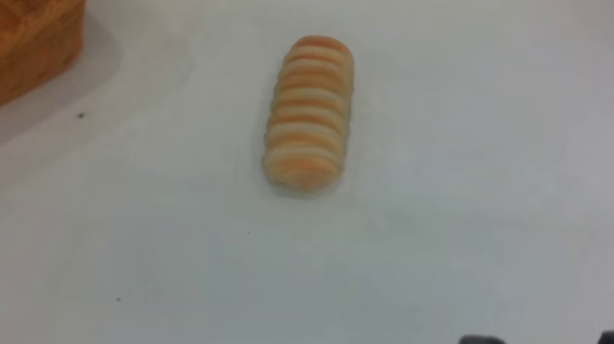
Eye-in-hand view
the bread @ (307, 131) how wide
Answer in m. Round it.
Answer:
Around 0.06 metres, I'd say.
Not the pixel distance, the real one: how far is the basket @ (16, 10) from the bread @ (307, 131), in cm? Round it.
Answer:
About 27 centimetres.
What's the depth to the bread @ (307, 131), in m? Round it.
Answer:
Around 0.48 metres.
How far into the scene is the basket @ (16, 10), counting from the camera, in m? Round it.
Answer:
It's about 0.54 metres away.
